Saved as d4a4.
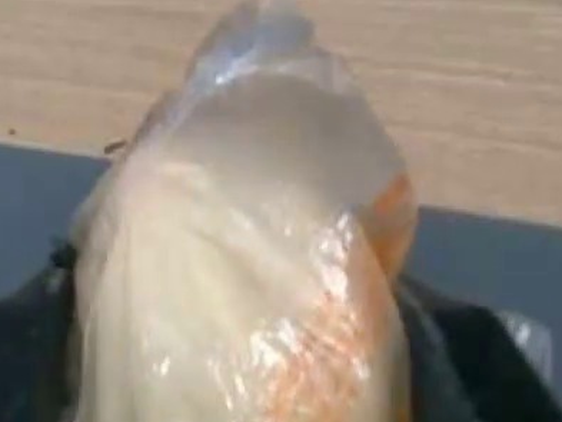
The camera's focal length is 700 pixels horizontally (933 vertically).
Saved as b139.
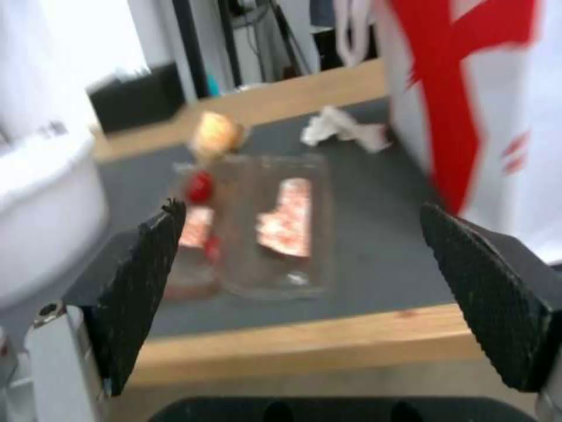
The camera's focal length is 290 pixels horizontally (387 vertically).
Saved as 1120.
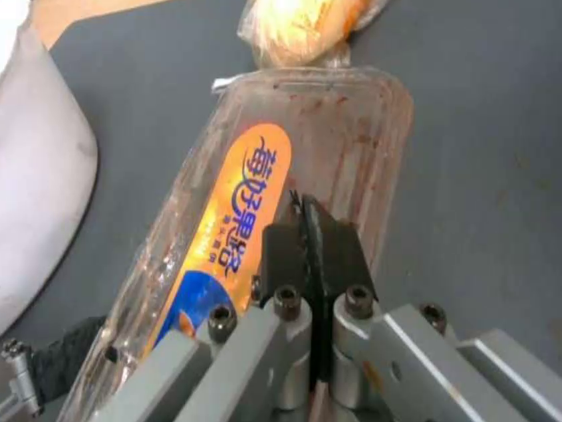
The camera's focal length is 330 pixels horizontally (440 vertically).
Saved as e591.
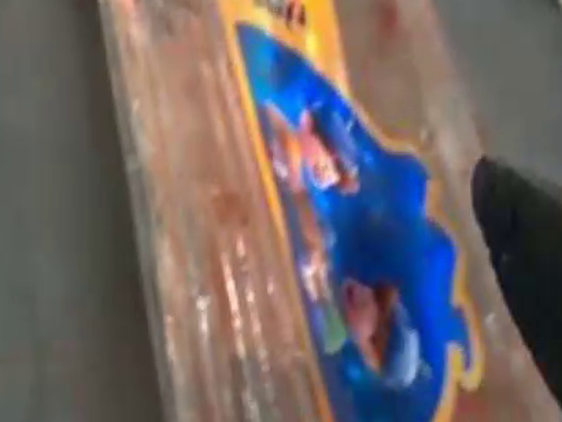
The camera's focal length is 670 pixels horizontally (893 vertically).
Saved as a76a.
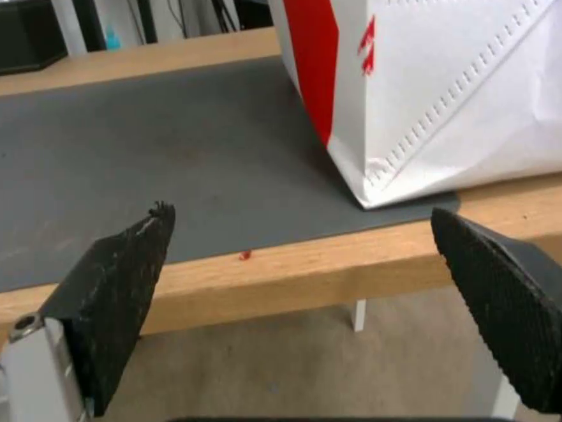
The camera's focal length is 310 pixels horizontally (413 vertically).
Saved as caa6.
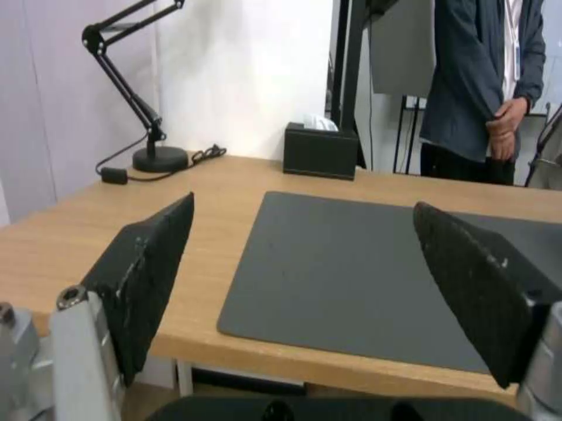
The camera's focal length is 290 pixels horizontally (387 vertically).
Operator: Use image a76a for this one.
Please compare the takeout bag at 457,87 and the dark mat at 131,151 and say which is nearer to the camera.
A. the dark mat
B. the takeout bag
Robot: B
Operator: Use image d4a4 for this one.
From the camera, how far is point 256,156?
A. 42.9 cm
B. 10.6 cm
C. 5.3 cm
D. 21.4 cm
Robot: B
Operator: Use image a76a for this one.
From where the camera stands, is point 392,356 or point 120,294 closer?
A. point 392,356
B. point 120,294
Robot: B
